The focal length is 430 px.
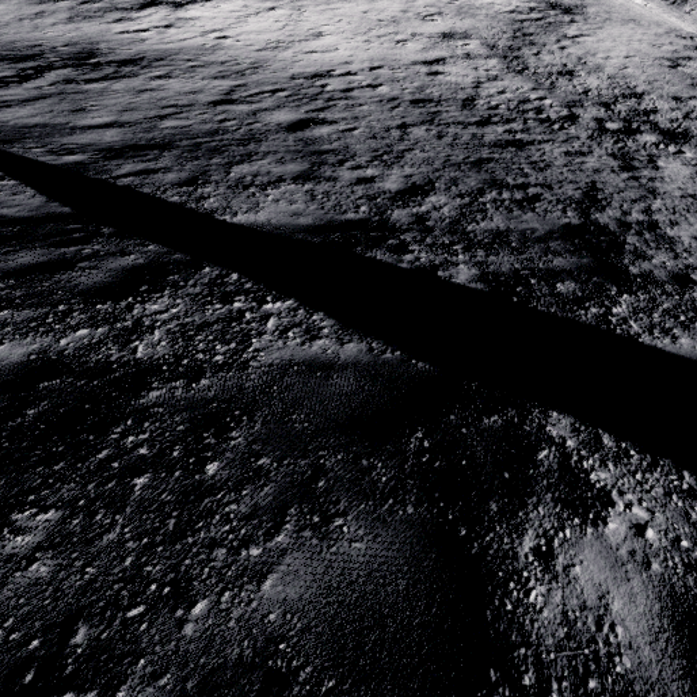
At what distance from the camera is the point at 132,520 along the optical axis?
217cm

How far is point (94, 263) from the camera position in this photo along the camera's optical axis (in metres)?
4.85

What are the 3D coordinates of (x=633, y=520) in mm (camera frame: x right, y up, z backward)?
(1638, -977, -2450)

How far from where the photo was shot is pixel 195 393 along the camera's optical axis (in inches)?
124

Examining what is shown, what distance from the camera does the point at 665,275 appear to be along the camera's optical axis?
20.2ft

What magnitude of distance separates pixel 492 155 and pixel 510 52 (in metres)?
17.0

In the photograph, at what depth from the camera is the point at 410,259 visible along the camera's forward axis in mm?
5807

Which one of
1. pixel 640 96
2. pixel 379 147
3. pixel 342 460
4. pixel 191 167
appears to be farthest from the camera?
pixel 640 96

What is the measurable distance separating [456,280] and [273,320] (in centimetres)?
253

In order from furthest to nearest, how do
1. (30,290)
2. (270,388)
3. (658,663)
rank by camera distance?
(30,290)
(270,388)
(658,663)

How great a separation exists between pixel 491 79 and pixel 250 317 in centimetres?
1999

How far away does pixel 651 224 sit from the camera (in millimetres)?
8052

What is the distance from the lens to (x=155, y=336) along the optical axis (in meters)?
3.73

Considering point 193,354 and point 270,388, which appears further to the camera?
point 193,354

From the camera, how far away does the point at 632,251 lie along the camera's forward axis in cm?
680

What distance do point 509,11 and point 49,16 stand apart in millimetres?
29356

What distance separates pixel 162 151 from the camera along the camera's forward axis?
30.5 ft

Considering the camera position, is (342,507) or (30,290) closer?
(342,507)

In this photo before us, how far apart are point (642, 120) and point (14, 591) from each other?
2224 centimetres

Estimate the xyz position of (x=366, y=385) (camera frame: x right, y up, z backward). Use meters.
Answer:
(0.15, -0.28, -3.43)

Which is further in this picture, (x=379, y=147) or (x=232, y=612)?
(x=379, y=147)

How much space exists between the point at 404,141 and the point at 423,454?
35.3 feet

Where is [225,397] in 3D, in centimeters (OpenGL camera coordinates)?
(-85, -34, -312)
